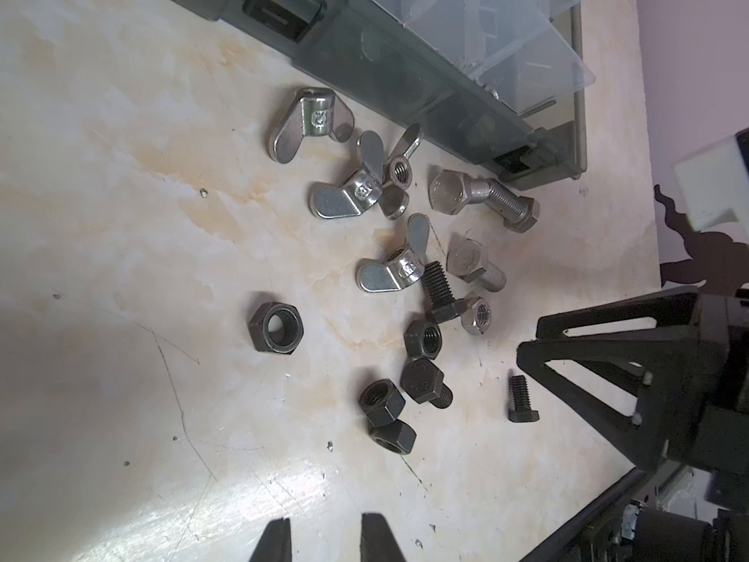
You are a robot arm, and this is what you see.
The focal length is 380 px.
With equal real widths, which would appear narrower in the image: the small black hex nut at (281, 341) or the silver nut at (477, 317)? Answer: the silver nut
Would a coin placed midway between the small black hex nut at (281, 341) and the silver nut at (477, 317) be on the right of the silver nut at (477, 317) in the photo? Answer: no
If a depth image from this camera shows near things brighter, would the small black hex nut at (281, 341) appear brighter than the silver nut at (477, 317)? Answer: yes
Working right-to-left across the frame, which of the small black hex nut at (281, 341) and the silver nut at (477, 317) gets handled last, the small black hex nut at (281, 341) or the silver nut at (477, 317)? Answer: the small black hex nut
